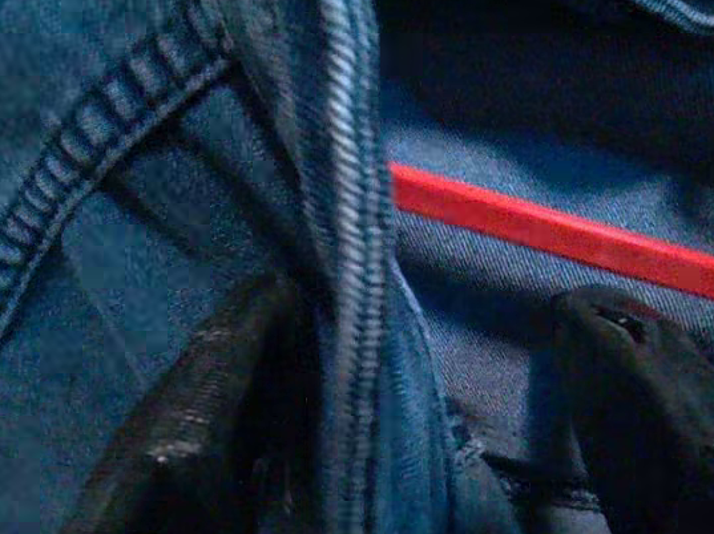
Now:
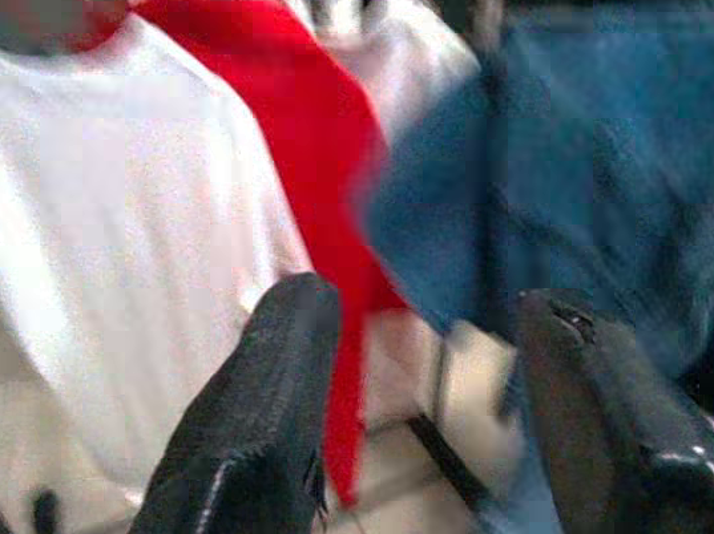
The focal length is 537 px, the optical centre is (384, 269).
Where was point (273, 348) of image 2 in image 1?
on the gripper
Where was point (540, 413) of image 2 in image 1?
on the gripper
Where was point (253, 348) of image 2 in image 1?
on the gripper
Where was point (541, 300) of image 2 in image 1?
on the gripper
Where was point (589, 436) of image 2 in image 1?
on the gripper
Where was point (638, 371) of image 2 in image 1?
on the gripper
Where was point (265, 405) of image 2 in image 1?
on the gripper
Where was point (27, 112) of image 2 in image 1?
out of view
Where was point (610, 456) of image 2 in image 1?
on the gripper
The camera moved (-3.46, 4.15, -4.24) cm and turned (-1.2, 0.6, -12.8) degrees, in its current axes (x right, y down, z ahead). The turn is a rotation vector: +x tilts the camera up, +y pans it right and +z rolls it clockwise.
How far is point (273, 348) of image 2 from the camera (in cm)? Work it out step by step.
Same point in image 1: it moves with the camera, so can't triangulate
Depth by eye ≈ 7.2 cm
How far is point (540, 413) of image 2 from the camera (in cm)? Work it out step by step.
Same point in image 1: it moves with the camera, so can't triangulate
Depth by eye ≈ 8.4 cm
